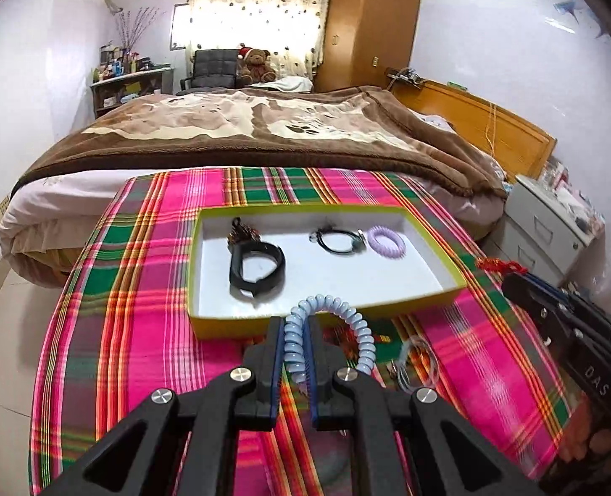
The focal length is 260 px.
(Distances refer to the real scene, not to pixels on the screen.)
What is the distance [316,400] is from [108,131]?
3.017 feet

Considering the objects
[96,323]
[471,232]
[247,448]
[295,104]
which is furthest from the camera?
[295,104]

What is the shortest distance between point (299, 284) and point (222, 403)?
0.631 ft

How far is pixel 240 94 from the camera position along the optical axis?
1.367 metres

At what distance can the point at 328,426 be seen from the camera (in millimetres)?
65

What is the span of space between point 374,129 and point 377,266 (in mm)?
1076

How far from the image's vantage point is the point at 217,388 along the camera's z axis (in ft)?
0.223

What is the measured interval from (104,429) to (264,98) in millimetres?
1723

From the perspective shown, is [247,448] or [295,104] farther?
[295,104]

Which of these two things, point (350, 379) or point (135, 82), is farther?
point (135, 82)

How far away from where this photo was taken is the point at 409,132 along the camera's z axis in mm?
1180

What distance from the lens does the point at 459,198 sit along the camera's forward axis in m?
0.728

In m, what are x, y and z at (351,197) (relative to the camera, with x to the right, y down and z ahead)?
(0.076, -0.083, 0.415)

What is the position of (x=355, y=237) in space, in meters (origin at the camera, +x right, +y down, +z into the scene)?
(0.062, -0.013, 0.318)

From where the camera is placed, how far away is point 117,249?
0.244m

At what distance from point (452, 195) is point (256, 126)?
0.720 meters

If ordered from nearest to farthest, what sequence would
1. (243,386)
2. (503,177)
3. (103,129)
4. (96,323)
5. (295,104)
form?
1. (243,386)
2. (96,323)
3. (103,129)
4. (503,177)
5. (295,104)

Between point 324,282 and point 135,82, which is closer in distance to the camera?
point 324,282

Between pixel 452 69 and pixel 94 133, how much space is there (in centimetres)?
209.6

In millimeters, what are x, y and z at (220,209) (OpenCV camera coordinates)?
(-96, -44, 282)

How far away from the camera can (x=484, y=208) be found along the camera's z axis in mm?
748

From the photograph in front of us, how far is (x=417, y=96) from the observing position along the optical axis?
1.592 m

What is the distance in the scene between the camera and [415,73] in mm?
1551
